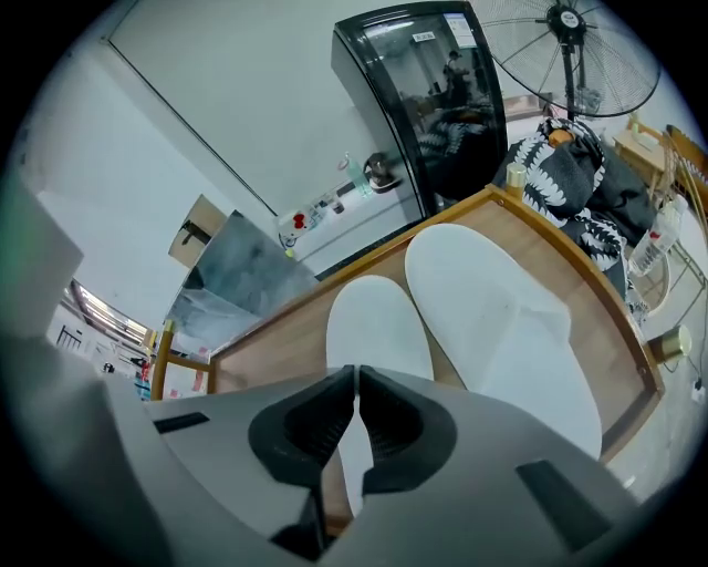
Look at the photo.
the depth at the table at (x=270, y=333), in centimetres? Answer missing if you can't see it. 25.7 centimeters, roughly.
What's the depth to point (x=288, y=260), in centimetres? 101.8 centimeters.
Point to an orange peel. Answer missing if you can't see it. missing
